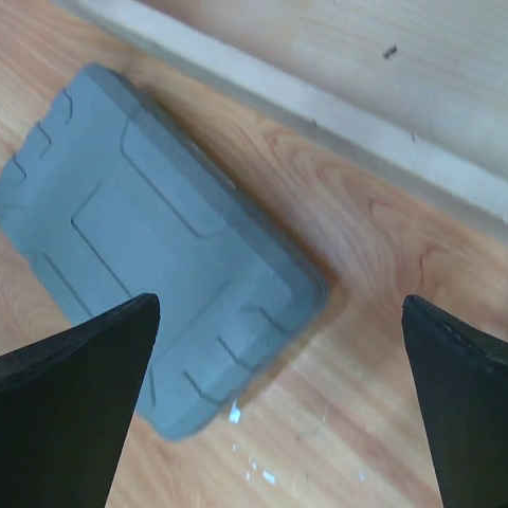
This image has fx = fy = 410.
### What does the grey case near <116, 211> measure across? Tell me briefly.
Around 0.117 metres, I'd say.

